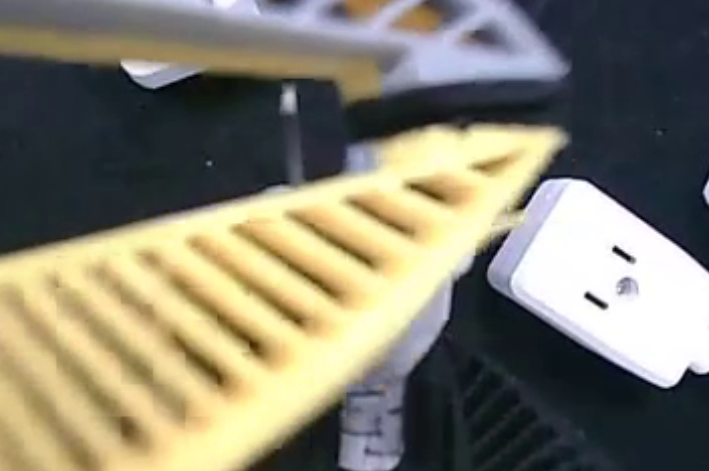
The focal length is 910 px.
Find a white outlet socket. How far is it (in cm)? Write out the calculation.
Location: (617, 276)
Edges: (583, 344), (655, 233)
Span in the image = √((655 − 583)² + (344 − 233)²) = 132 px
Physical span ≈ 2.9 cm
Depth = focal length × physical span ÷ span in the image = 910 × 2.9 ÷ 132 = 20.0 cm
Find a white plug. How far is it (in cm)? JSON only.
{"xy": [377, 389], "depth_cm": 12.0}
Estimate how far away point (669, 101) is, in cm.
22.1
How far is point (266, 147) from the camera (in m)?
0.205
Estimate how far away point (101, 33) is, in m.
0.064
